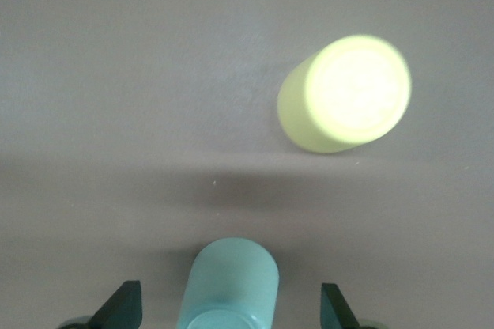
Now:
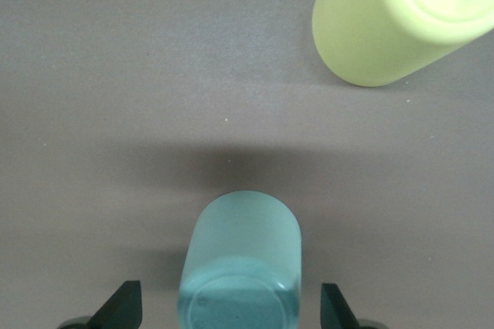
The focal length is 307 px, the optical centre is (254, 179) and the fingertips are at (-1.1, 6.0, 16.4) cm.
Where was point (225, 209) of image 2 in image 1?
[217, 254]
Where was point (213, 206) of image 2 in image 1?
[207, 250]
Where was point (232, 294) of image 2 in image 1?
[218, 325]
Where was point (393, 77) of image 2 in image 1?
[337, 149]
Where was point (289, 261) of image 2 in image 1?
[265, 299]
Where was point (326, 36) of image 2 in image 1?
[285, 121]
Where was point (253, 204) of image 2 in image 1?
[239, 251]
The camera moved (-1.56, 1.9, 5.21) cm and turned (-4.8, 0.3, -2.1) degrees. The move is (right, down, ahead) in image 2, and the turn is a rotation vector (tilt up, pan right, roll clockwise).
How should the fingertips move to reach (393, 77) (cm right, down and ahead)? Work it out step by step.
In image 1: (337, 149)
Lens distortion: small
With the camera's turn undone = (337, 149) rotated by (4.8, -0.3, 2.1) degrees = (338, 126)
Shift in x = 338 - 393 = -55 px
Pixels from centre = 338 - 254 = 84 px
Depth = (focal length * move right - pixels from centre * move ahead) / shift = (307 * (-1.56) - 84 * 5.21) / (-55) = (-478.92 - 437.64) / (-55) = -916.56 / (-55) = 16.7 cm
Right of the camera = (x - centre x) * depth / focal length = (393 - 254) * 16.7 / 307 = 7.6 cm
Down from the camera = (y - centre y) * depth / focal length = (77 - 179) * 16.7 / 307 = -5.5 cm
From the fingertips = (right, down, depth) - fingertips = (7.6, -5.5, 16.7) - (-1.1, 6.0, 16.4) = (8.7, -11.5, 0.3) cm
If I closed now, would that point be between the fingertips? no
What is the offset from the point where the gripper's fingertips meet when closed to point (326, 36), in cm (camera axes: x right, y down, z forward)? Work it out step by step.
In image 1: (285, 121)
Lens distortion: small
With the camera's turn undone = (285, 121) rotated by (4.8, -0.3, 2.1) degrees = (287, 95)
Shift in y = 95 - 36 = 59 px
Pixels from centre = 95 - 179 = -84 px
Depth = (focal length * move down - pixels from centre * move ahead) / shift = (307 * 1.9 - (-84) * 5.21) / 59 = (583.3 - (-437.64)) / 59 = 1020.94 / 59 = 17.3 cm
Right of the camera = (x - centre x) * depth / focal length = (326 - 254) * 17.3 / 307 = 4.1 cm
Down from the camera = (y - centre y) * depth / focal length = (36 - 179) * 17.3 / 307 = -8.1 cm
From the fingertips = (right, down, depth) - fingertips = (4.1, -8.1, 17.3) - (-1.1, 6.0, 16.4) = (5.2, -14.1, 0.9) cm
If I closed now, would that point be between the fingertips? no
